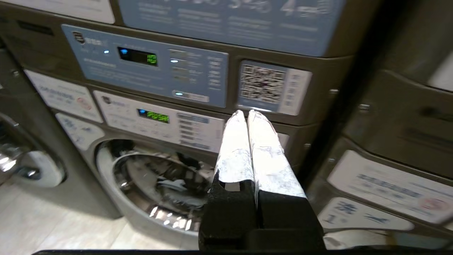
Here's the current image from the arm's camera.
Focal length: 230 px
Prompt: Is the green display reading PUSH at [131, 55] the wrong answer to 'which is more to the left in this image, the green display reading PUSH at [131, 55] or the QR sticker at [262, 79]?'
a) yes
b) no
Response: b)

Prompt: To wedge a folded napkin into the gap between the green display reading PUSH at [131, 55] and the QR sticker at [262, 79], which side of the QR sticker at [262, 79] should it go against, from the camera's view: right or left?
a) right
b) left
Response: b)

